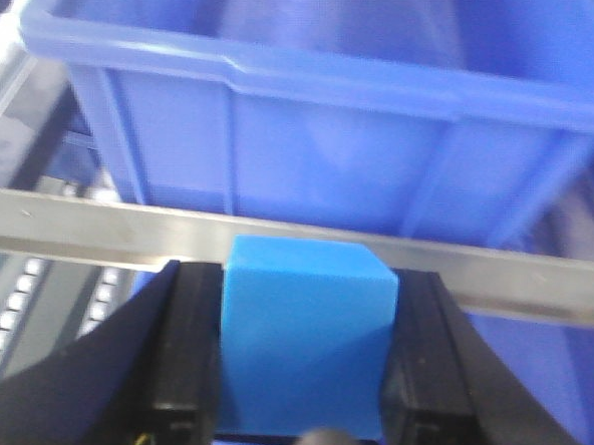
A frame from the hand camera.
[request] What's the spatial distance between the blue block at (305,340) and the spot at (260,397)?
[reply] It comes to 1.7 centimetres.
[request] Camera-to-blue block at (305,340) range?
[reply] I'd estimate 10.4 centimetres.
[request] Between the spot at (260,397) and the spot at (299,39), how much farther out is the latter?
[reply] The spot at (299,39) is farther by 43.6 centimetres.
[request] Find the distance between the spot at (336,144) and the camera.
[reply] Depth: 31.3 centimetres.
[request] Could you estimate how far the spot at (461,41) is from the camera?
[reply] Approximately 53.5 centimetres.
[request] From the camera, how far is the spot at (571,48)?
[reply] Around 32.8 centimetres.
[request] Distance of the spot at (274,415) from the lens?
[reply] 11.0 centimetres, roughly.
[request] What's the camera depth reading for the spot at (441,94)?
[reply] Around 26.9 centimetres.
